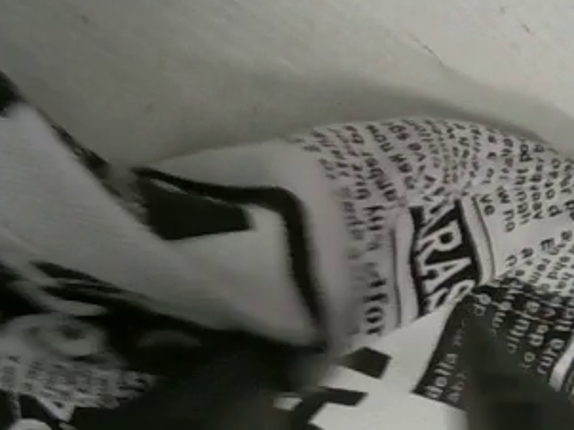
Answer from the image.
From where the picture was taken, pixel x=286, y=4 is about 176 millimeters away.
In terms of distance to the camera, between pixel x=223, y=311 and pixel x=356, y=0 the larger belongs to pixel x=356, y=0.
Subtracting the depth of pixel x=2, y=14 from that of pixel x=327, y=402 gives 64 millimeters.
The depth of pixel x=426, y=242 is 192 millimeters.
